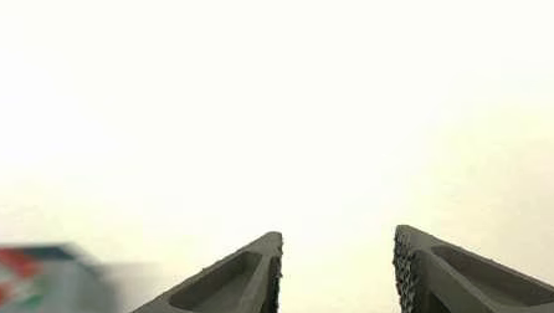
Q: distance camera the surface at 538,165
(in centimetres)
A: 43.1 cm.
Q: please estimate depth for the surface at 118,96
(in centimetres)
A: 48.0 cm.
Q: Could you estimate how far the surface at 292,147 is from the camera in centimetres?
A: 44.9 cm.
